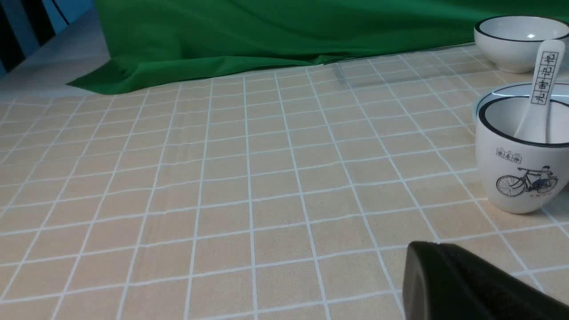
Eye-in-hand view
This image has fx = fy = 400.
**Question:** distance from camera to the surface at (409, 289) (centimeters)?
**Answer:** 10.6 cm.

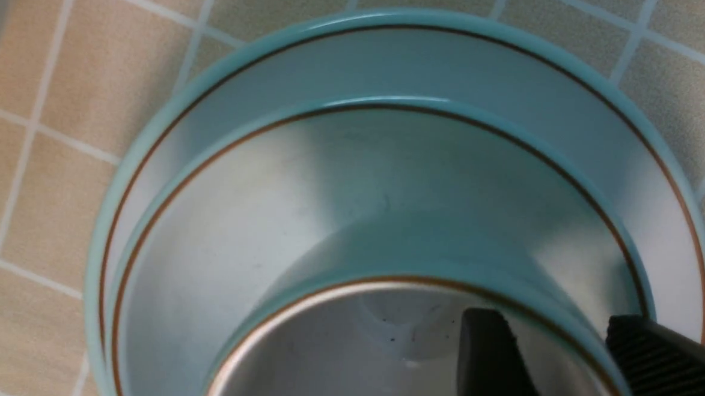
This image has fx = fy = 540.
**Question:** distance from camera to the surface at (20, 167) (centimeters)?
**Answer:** 16.5 cm.

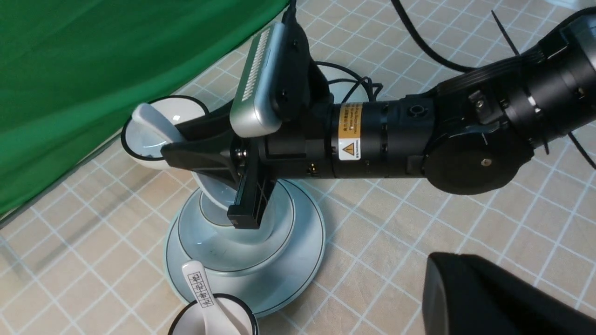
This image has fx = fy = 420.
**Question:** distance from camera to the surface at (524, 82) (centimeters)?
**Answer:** 24.9 cm.

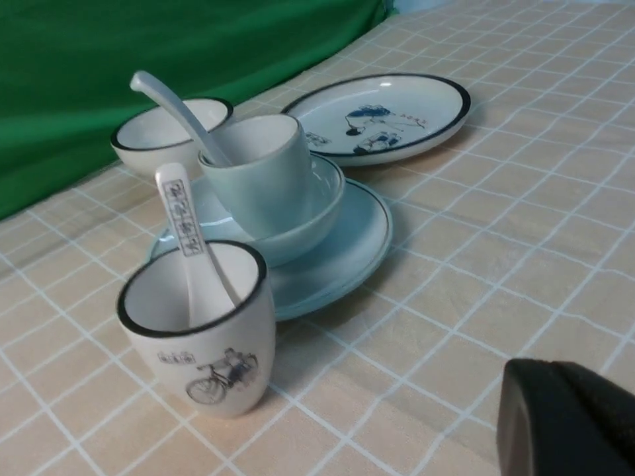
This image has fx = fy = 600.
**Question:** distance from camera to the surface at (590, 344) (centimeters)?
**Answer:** 32.6 cm.

